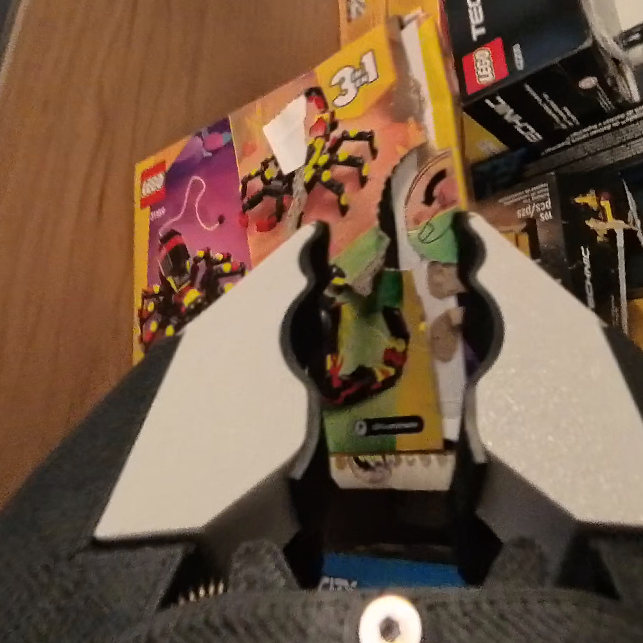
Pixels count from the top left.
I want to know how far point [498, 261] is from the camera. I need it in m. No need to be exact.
about 0.11 m
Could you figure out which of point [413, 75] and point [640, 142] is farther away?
point [640, 142]
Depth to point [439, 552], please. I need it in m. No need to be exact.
about 0.25 m
